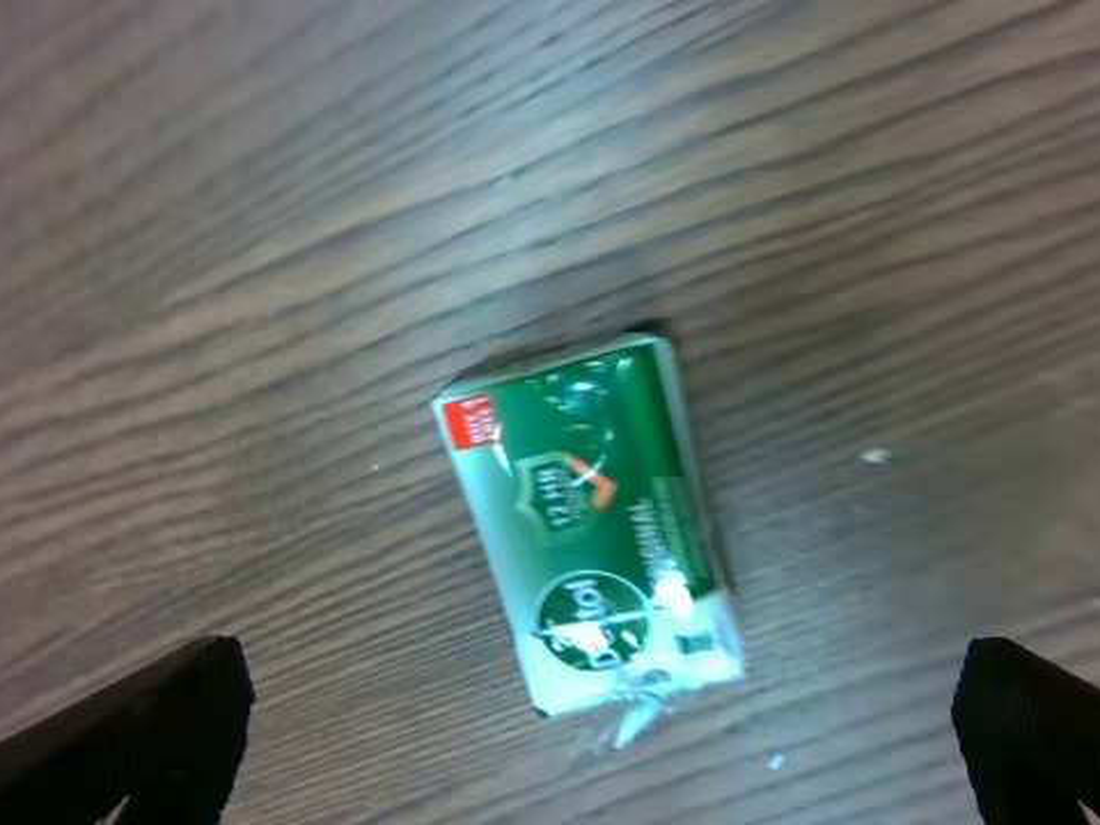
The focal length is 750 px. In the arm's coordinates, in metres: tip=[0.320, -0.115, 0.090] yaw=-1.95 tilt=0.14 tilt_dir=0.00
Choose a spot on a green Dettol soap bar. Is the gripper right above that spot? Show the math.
Green Dettol soap bar: at (564, 434)
Spot straight below the gripper: (610, 469)
Offset right in the image ~ -0.011 m
Offset up in the image ~ 0.008 m
Image right, in the arm's axes = (cos(yaw), sin(yaw)) = (cos(-1.95), sin(-1.95)) = (-0.370, -0.929)
Image up, in the arm's axes = (-sin(yaw), cos(yaw)) = (0.929, -0.370)
Move = offset right * image right + offset up * image up = -0.011 * (-0.370, -0.929) + 0.008 * (0.929, -0.370) = (0.012, 0.007) m
Target = tip + move = (0.320, -0.115) + (0.012, 0.007) = (0.332, -0.108) m
Distance to move = sqrt(0.012**2 + 0.007**2) = 0.014 m
Lined up (within 0.02 m)? 0.014 < 0.02, so yes
